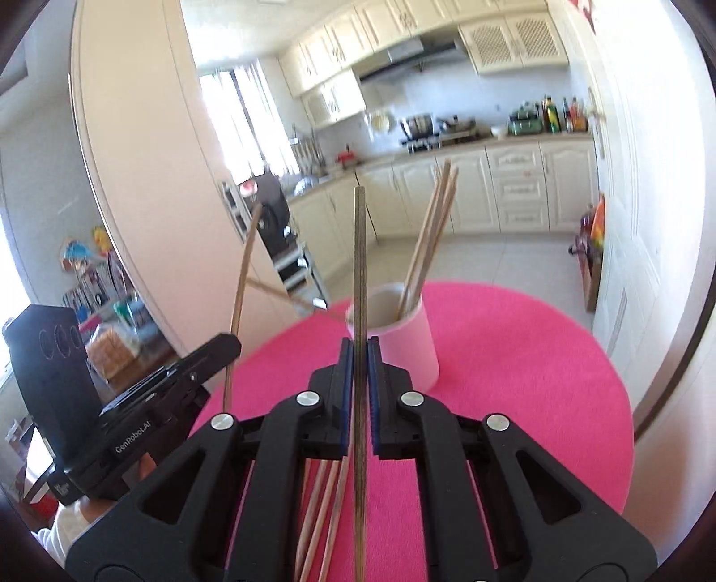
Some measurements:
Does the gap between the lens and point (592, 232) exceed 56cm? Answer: Yes
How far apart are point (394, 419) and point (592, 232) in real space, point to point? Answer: 170.8cm
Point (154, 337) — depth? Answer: 56.5cm
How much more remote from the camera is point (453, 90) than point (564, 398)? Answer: 168.1cm
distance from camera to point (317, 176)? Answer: 275.8cm
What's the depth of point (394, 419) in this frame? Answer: 7.5cm
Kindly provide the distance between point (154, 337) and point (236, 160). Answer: 217.1cm
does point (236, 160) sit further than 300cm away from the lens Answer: No
